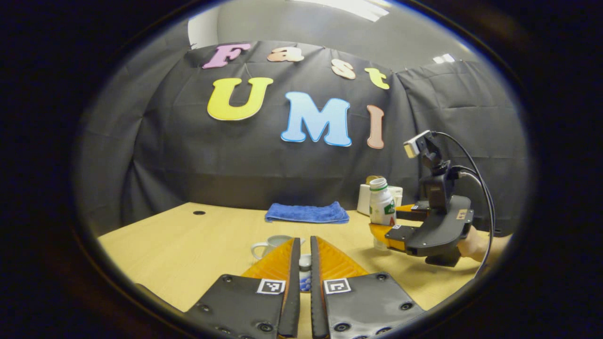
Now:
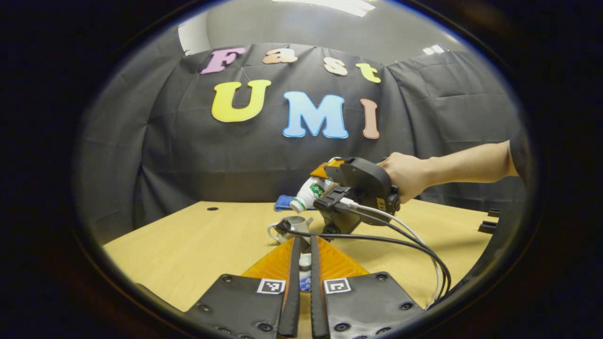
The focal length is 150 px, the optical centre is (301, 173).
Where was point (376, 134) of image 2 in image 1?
[380, 144]
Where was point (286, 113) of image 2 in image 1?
[286, 115]
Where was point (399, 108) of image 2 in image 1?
[406, 117]
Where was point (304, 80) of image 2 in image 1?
[308, 81]
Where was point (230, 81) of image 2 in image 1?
[231, 77]
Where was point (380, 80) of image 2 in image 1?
[389, 86]
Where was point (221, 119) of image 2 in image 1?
[216, 116]
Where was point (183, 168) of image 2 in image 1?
[173, 166]
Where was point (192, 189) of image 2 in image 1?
[181, 189]
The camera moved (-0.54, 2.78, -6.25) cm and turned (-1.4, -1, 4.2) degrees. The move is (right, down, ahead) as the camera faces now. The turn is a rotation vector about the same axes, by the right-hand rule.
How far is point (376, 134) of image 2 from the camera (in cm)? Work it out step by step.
Same point in image 1: (380, 144)
Lens distortion: too large to triangulate
Depth ≈ 88.1 cm
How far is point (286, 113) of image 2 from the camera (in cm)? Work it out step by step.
Same point in image 1: (286, 115)
Lens distortion: too large to triangulate
Depth ≈ 78.0 cm
